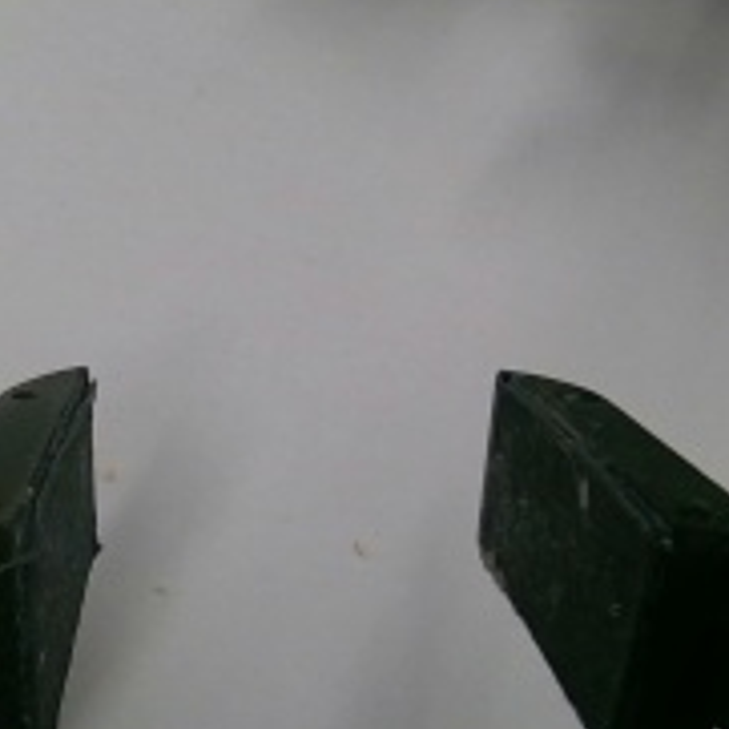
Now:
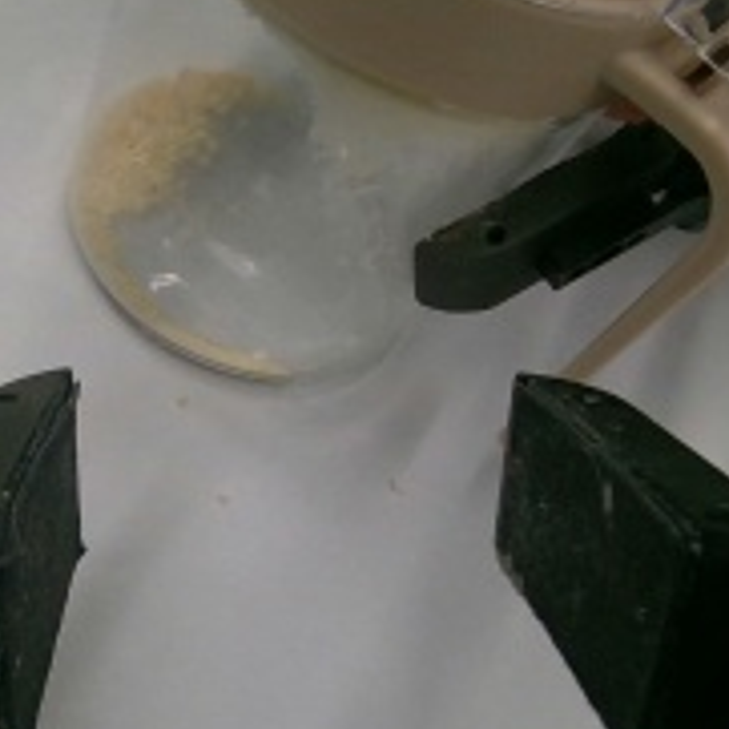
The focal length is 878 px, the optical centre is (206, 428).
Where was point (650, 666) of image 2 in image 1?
on the gripper
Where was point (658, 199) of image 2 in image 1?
moved
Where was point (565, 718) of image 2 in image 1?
out of view
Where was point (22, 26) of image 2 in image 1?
out of view
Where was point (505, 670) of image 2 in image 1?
out of view
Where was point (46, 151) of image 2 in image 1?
out of view
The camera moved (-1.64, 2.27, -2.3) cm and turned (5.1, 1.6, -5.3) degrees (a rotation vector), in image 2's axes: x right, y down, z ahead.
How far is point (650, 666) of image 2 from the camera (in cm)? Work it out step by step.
Match in image 1: it moves with the camera, so can't triangulate
Estimated depth ≈ 7.2 cm
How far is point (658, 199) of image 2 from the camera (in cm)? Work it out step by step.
Match in image 1: it moved, so can't triangulate
Estimated depth ≈ 13.8 cm
